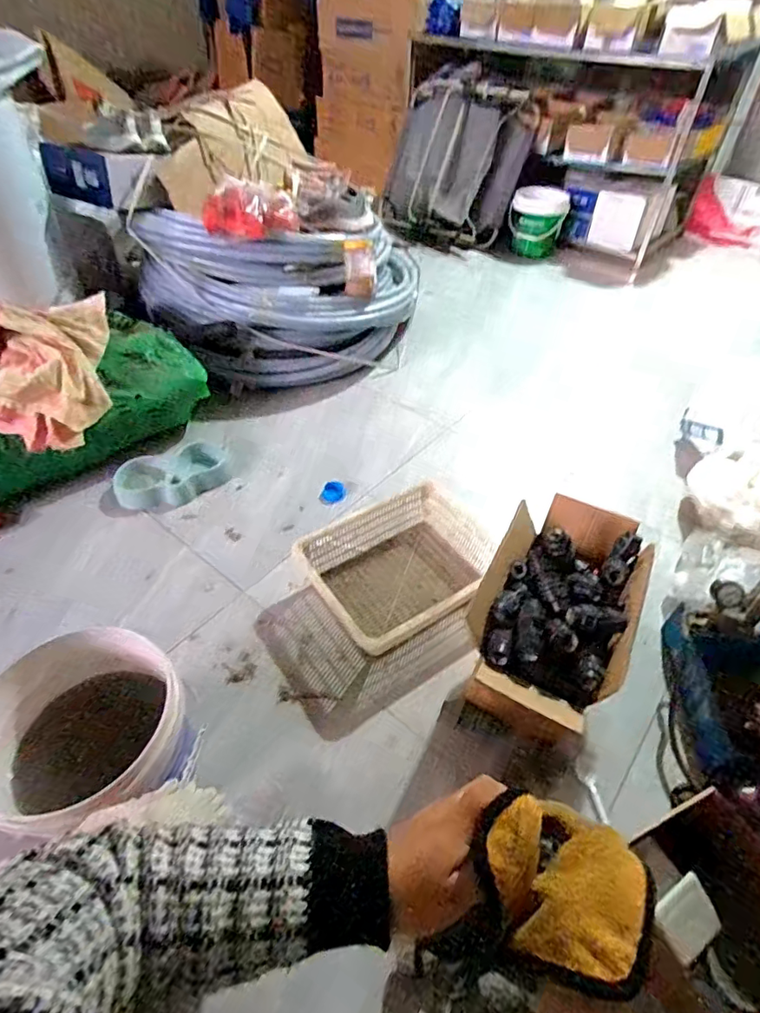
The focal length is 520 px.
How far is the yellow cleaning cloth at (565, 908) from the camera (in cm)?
33.4
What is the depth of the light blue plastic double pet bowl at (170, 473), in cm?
136.6
